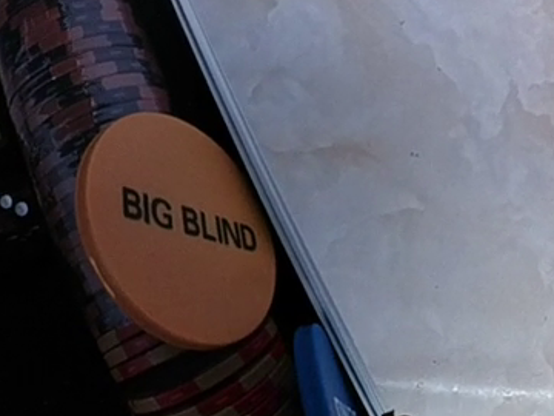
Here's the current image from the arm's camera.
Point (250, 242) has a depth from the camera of 105 millimeters.
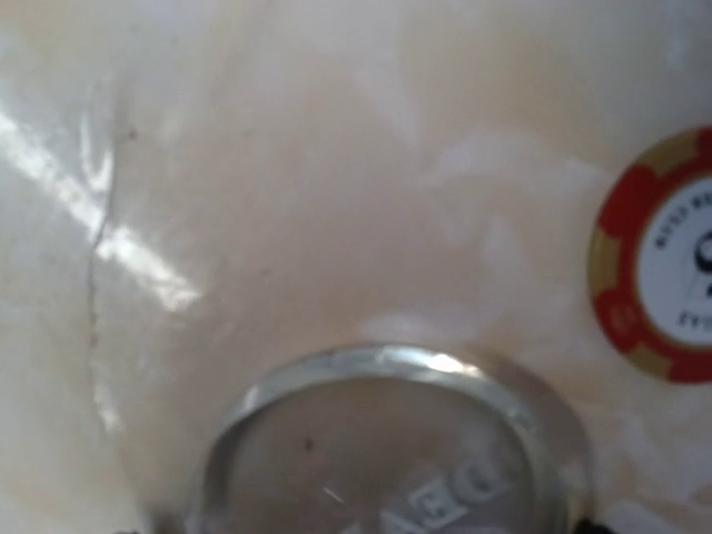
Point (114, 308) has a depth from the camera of 86 millimeters.
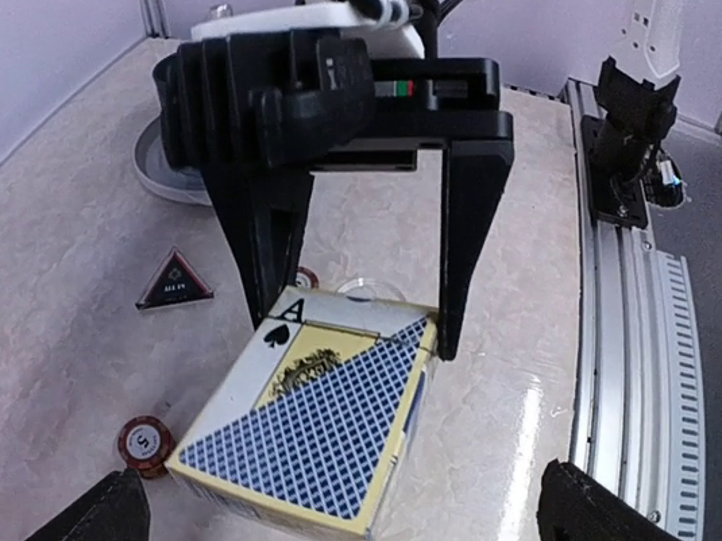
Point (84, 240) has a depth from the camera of 425 millimeters.
